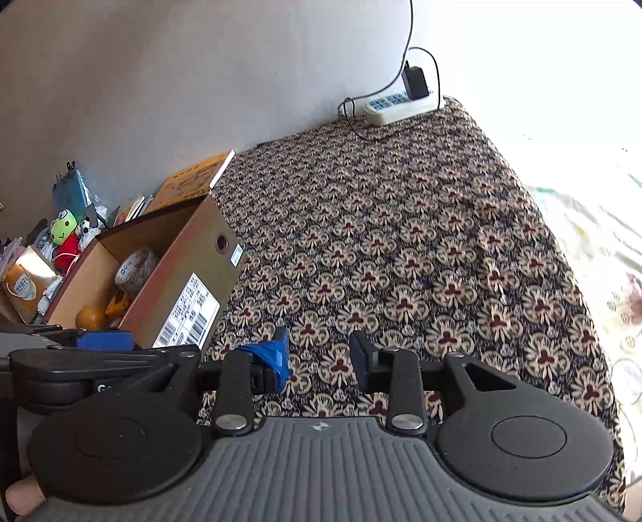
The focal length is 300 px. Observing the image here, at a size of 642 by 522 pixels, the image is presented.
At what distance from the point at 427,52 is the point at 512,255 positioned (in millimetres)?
472

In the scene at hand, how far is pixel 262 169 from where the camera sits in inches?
24.05

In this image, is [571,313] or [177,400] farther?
[571,313]

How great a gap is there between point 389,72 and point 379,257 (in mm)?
498

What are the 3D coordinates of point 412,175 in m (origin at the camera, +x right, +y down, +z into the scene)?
(0.130, -0.123, 0.402)

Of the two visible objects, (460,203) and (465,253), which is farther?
(460,203)

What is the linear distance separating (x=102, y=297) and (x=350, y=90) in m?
0.685

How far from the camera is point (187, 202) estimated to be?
35.8cm

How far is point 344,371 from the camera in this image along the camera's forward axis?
0.807 ft

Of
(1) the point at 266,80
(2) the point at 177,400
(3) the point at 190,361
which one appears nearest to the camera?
(2) the point at 177,400

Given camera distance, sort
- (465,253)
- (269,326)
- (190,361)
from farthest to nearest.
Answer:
(269,326) → (465,253) → (190,361)

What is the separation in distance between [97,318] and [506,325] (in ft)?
1.840

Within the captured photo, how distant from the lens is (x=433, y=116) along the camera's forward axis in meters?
0.508

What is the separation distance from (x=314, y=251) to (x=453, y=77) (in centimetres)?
54.7

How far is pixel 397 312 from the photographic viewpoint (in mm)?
267

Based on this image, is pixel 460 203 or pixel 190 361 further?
pixel 460 203

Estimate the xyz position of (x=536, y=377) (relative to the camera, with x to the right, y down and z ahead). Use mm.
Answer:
(166, 90, 175)

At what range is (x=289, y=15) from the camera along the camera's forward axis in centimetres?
48.5

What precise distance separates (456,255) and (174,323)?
29.2cm

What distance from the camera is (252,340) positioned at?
0.997ft

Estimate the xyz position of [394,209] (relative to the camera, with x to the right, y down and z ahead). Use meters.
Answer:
(0.092, -0.066, 0.368)

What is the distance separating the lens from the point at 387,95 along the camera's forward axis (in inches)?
23.23

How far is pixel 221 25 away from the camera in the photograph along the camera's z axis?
496 millimetres
